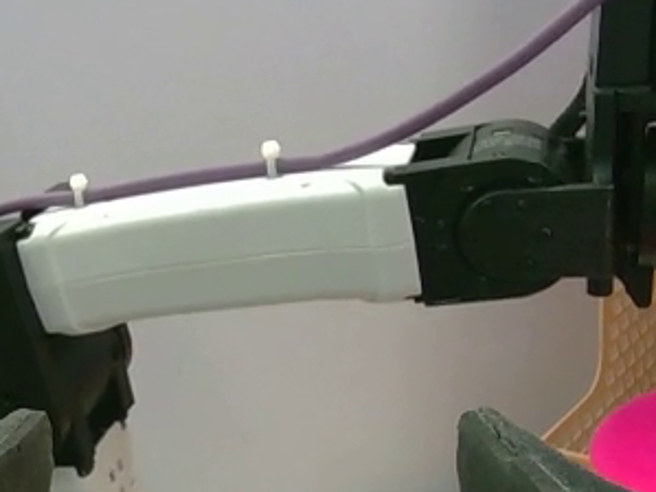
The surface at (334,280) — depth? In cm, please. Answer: That's 36.2 centimeters.
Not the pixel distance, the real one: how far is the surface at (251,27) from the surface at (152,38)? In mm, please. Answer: ~87 millimeters
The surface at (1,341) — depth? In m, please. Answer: About 0.390 meters.
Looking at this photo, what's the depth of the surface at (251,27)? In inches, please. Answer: Roughly 30.7 inches.
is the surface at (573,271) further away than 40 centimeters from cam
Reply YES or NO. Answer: NO
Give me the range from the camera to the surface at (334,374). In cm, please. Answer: Somewhere near 85.3 centimeters.
